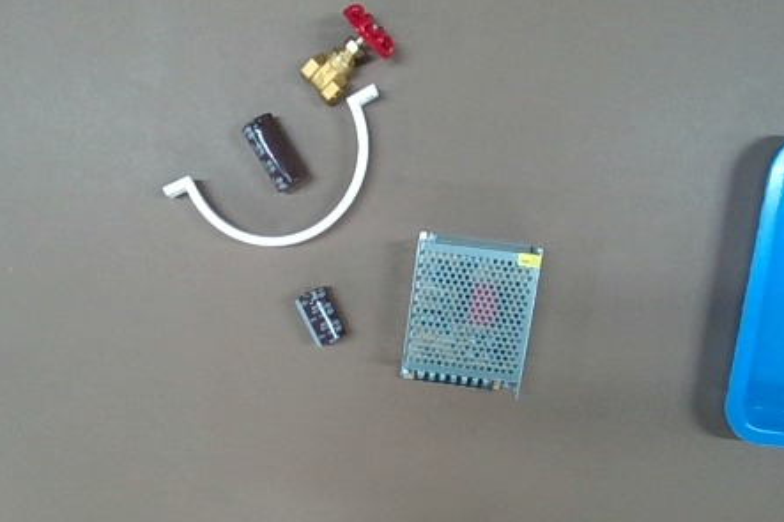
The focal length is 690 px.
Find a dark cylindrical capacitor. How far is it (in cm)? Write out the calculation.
Pixel: (273, 149)
Edge pixels: (255, 118), (295, 185)
Size in the image = sqrt((295 - 255)**2 + (185 - 118)**2) = 78 px
Actual size ~ 6.3 cm
Distance = focal length * actual size / size in the image = 690 * 6.3 / 78 = 55.7 cm
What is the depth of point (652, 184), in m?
0.582
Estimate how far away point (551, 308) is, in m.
0.605
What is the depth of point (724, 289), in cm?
59.4
